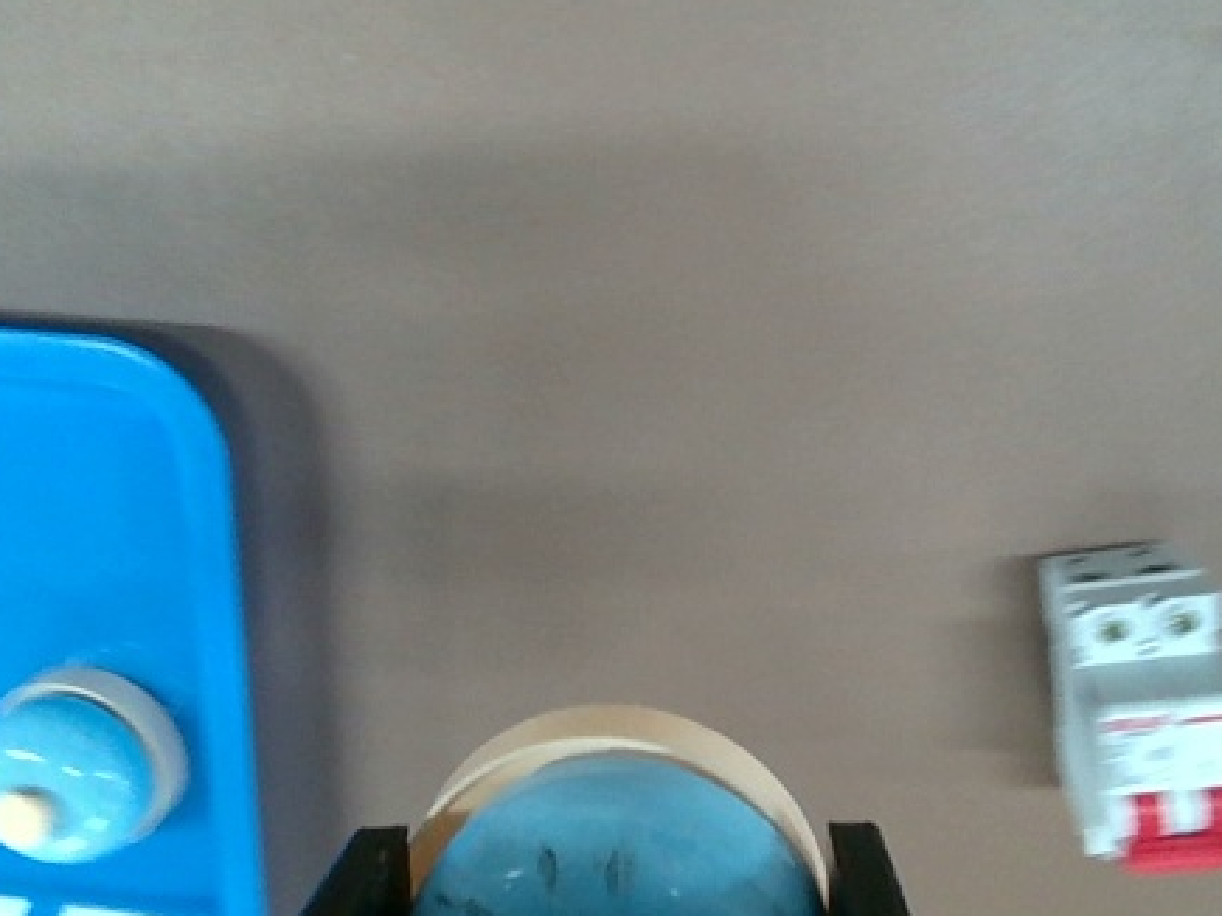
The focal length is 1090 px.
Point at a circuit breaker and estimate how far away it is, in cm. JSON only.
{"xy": [1150, 701], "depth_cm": 26.6}
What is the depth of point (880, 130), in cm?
29.1
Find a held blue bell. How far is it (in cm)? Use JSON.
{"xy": [625, 849], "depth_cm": 13.5}
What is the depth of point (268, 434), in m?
0.339
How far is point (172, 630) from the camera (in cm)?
36.1
